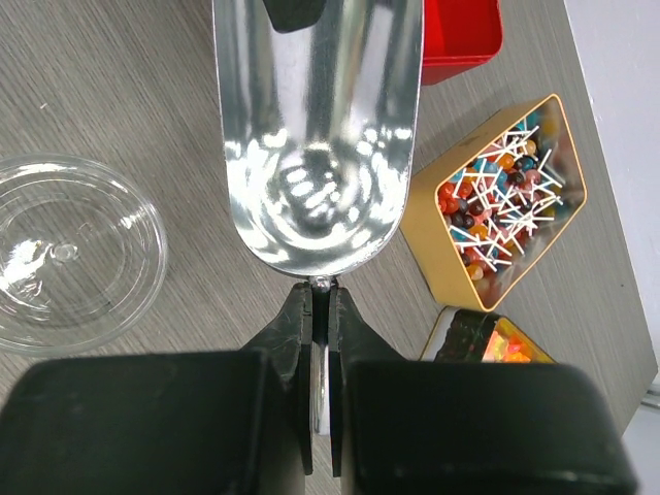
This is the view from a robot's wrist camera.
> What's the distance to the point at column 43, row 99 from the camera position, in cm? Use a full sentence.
The point at column 43, row 99 is at a depth of 20.4 cm.
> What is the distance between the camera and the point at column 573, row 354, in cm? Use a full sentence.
The distance between the lens and the point at column 573, row 354 is 48.3 cm.
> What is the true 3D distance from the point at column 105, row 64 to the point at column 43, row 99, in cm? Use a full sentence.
The distance separating the point at column 105, row 64 and the point at column 43, row 99 is roughly 3.7 cm.
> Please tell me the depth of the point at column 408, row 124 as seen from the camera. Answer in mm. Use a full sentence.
The estimated depth of the point at column 408, row 124 from the camera is 123 mm.
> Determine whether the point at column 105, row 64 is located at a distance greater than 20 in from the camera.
No
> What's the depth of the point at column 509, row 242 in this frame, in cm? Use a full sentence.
The camera is separated from the point at column 509, row 242 by 38.3 cm.
